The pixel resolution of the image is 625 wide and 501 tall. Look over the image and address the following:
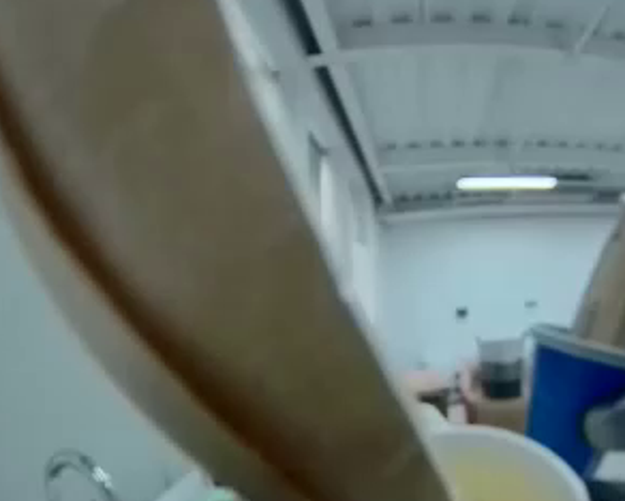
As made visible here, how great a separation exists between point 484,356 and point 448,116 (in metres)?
2.17

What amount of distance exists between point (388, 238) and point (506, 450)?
15.077 ft

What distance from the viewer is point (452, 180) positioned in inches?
155.39

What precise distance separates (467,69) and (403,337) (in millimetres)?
3342

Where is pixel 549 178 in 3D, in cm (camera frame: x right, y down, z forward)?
(256.4, -97.6, 304.4)

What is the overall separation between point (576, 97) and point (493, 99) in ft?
2.42

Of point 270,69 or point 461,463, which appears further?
point 270,69

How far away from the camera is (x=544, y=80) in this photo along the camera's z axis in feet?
6.61

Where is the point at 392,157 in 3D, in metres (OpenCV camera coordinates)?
(0.783, -0.999, 3.397)

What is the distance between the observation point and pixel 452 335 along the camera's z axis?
4.04 m

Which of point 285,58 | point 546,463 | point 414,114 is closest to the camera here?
point 546,463

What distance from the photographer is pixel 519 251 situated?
12.781 ft

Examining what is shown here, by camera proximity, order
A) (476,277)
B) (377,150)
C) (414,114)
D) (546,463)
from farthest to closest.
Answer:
1. (476,277)
2. (377,150)
3. (414,114)
4. (546,463)

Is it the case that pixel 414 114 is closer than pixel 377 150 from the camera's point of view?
Yes

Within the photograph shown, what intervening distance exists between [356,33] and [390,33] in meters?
0.20

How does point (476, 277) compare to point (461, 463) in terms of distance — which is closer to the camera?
point (461, 463)

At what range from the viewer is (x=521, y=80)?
209.3cm

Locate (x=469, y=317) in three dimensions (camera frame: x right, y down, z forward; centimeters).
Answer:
(210.9, 89.5, 400.4)

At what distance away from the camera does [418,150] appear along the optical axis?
10.887ft

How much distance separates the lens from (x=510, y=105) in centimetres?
243.3

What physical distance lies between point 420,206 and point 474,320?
1779mm

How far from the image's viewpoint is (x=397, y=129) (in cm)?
305.8

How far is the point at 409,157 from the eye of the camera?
333.7 centimetres
